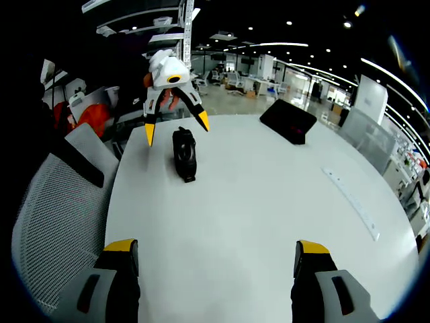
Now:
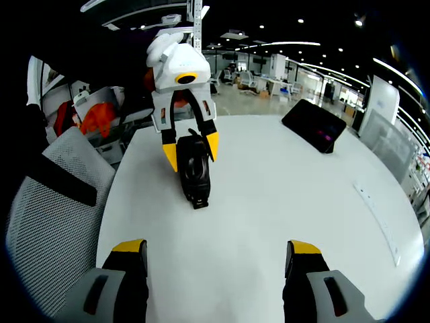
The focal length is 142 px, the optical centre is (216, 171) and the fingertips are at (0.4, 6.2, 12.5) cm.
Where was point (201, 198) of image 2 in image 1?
[190, 174]
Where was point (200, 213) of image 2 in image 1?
[189, 186]
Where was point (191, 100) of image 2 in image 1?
[180, 94]
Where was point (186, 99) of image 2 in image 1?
[177, 94]
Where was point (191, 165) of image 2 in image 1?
[183, 149]
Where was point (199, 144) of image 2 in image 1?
[188, 135]
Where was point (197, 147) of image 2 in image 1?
[186, 136]
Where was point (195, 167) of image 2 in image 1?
[185, 151]
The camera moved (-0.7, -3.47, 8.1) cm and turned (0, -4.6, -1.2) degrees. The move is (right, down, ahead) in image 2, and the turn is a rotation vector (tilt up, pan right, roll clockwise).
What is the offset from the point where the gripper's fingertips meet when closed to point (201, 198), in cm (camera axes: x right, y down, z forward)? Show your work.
Match in image 1: (190, 174)
Lens distortion: small
Corrected for the turn = (190, 174) rotated by (0, 4.6, 1.2) degrees = (202, 174)
Disparity in y = 174 - 198 = -24 px
Pixels from centre = 174 - 171 = 3 px
Depth = (focal length * move down - pixels from centre * move ahead) / disparity = (142 * (-3.47) - 3 * 8.1) / (-24) = (-492.74 - 24.3) / (-24) = -517.04 / (-24) = 21.5 cm
Right of the camera = (x - centre x) * depth / focal length = (201 - 216) * 21.5 / 142 = -2.3 cm
Down from the camera = (y - centre y) * depth / focal length = (198 - 171) * 21.5 / 142 = 4.1 cm
Offset = (right, down, depth) - fingertips = (-2.3, 4.1, 21.5) - (0.4, 6.2, 12.5) = (-2.7, -2.1, 9.0) cm
Is that point where the fingertips would close? no
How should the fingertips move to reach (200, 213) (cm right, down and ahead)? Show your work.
Match in image 1: (189, 186)
Lens distortion: small
Corrected for the turn = (189, 186) rotated by (0, 4.6, 1.2) degrees = (200, 185)
Disparity in y = 185 - 213 = -28 px
Pixels from centre = 185 - 171 = 14 px
Depth = (focal length * move down - pixels from centre * move ahead) / disparity = (142 * (-3.47) - 14 * 8.1) / (-28) = (-492.74 - 113.4) / (-28) = -606.14 / (-28) = 21.6 cm
Right of the camera: about -2.6 cm
Down from the camera: about 6.7 cm
Offset = (right, down, depth) - fingertips = (-2.6, 6.7, 21.6) - (0.4, 6.2, 12.5) = (-3.0, 0.5, 9.1) cm
Is that point where the fingertips would close? no
